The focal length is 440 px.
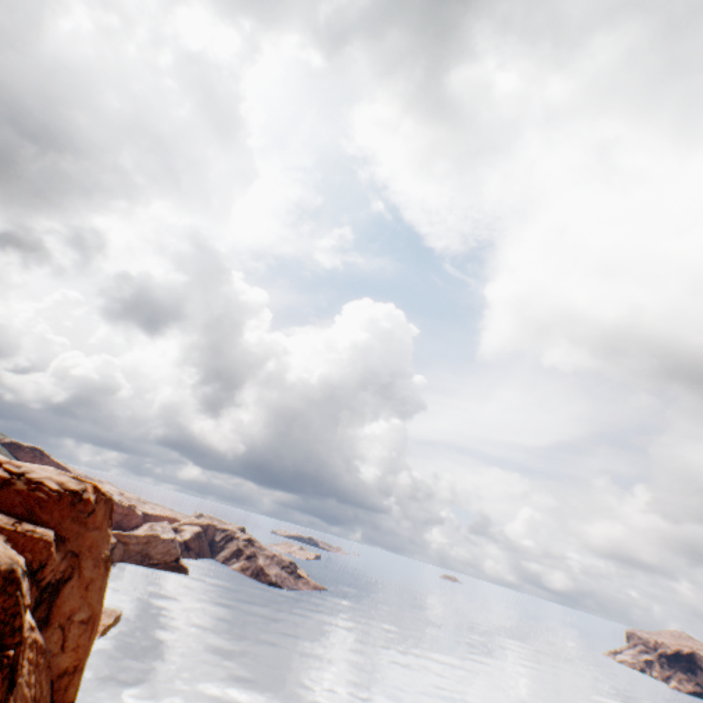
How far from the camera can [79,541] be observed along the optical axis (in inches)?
1744

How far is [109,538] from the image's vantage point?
50.3 meters

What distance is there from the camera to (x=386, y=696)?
71.7 metres

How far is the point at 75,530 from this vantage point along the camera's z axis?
143ft

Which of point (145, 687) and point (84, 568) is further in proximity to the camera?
point (145, 687)

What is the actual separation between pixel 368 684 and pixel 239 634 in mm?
23259

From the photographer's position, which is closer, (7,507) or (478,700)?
(7,507)

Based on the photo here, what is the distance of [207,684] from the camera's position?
5749 centimetres

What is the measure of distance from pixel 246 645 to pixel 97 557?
39.8 meters

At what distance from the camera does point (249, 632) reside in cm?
8229

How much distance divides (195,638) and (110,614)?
539 inches

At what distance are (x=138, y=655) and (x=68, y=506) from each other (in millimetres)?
29680

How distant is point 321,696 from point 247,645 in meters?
17.2

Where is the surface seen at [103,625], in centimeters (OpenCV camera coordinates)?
(-3474, 3780, 6261)

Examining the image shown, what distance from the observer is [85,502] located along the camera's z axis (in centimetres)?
4543

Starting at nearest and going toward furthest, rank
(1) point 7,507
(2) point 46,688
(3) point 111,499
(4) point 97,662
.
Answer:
(2) point 46,688
(1) point 7,507
(3) point 111,499
(4) point 97,662

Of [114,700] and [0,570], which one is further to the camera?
[114,700]

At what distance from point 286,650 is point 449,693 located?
2941cm

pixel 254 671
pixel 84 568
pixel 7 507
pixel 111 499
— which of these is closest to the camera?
pixel 7 507

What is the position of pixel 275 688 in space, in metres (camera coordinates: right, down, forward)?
(-10.54, 45.09, 62.37)

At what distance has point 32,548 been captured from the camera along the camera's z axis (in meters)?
37.7

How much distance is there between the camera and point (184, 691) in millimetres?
53900

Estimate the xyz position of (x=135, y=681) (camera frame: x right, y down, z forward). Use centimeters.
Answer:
(-2517, 3777, 5255)
